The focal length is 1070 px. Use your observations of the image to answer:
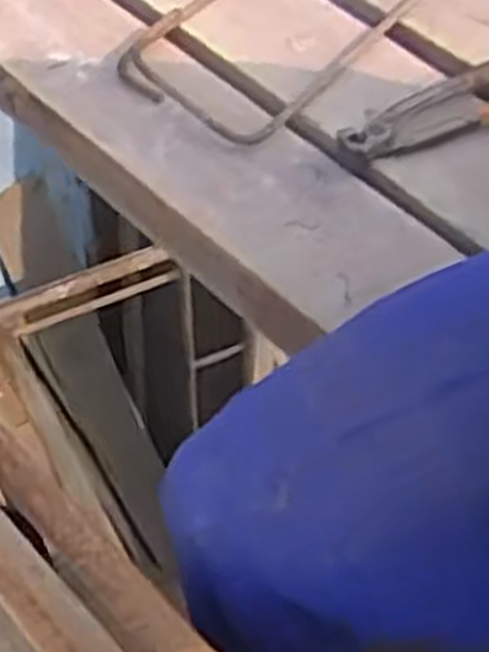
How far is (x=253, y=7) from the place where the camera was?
2.565 feet

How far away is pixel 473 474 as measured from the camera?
18.86 inches

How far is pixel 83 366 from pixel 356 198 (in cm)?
228.3

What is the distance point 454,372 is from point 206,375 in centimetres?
228.7

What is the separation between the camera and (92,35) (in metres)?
0.768

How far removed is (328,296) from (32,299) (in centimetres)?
168.1

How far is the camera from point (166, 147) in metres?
0.703

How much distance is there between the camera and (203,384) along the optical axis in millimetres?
2767

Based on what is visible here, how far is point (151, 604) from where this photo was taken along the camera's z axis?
0.250 m

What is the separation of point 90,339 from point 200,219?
226.5cm

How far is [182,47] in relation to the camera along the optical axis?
771 mm

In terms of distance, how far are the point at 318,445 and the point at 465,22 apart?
413 mm

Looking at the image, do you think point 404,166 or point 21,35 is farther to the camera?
point 21,35

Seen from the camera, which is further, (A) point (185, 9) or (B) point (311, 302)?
(A) point (185, 9)

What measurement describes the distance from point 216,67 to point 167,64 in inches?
1.40

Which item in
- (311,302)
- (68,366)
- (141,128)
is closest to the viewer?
(311,302)

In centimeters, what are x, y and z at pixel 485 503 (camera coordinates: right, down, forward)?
(10.6, 7.7, 47.9)

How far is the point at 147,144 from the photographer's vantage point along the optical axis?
70.1 cm

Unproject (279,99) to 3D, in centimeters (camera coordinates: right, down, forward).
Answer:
(2.4, -15.6, 72.7)

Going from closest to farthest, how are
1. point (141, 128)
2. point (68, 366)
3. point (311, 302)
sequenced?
point (311, 302) → point (141, 128) → point (68, 366)

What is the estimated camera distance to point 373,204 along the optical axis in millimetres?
684

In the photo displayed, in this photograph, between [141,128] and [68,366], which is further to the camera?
[68,366]

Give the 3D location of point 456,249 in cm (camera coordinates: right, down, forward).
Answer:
(13.1, -4.8, 66.0)
